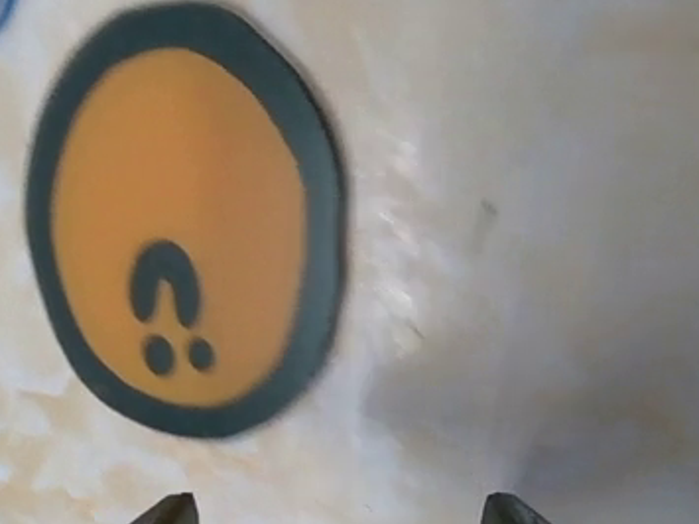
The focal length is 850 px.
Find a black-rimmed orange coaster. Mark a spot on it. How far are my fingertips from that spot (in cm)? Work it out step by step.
Where the fingertips would meet: pixel (340, 509), depth ≈ 14.9 cm
Black-rimmed orange coaster: pixel (186, 178), depth ≈ 16.7 cm
Forward = object depth - fingertip depth = 16.7 - 14.9 = 1.8 cm
Right of the fingertips ≈ -3.1 cm
Down from the fingertips ≈ -6.2 cm
Total distance = √(forward² + right² + down²) = √(1.8² + (-3.1)² + (-6.2)²) = 7.2 cm
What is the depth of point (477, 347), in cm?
14.8
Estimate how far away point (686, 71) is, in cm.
11.7
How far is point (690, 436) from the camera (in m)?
0.133
